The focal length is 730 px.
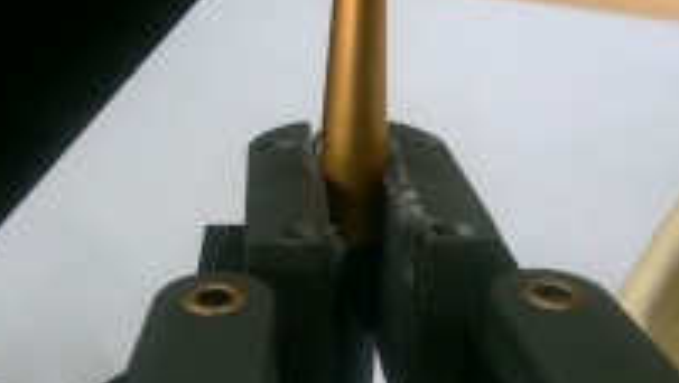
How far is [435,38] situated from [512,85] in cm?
6.6

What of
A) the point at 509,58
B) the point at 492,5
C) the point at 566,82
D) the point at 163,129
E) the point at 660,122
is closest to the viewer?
the point at 660,122

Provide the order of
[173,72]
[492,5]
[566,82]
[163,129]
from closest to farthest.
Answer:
1. [566,82]
2. [492,5]
3. [163,129]
4. [173,72]

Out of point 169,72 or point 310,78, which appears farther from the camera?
point 169,72

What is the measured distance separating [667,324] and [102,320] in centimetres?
31.2

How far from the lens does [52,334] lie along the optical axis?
417 mm

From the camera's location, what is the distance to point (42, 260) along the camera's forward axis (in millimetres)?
462

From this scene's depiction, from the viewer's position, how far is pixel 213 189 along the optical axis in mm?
426

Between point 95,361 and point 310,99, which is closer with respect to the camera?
point 95,361

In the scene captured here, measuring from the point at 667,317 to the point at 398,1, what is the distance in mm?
311

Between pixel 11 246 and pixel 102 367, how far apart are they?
0.498ft

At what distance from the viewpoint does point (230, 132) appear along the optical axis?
17.81 inches

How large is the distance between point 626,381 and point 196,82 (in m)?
0.461

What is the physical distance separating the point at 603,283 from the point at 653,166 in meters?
0.057

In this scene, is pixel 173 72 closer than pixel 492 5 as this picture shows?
No

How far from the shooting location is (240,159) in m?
0.433

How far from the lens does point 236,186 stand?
0.420 meters

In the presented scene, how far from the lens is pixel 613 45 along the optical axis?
0.357 m

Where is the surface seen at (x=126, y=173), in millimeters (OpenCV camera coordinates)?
(-142, -12, 476)

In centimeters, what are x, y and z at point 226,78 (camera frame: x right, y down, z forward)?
(-7.6, -7.5, 48.6)

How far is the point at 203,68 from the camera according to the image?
0.506 m

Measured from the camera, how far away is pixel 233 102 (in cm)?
46.9

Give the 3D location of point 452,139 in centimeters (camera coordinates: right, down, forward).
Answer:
(5.5, -2.6, 36.7)
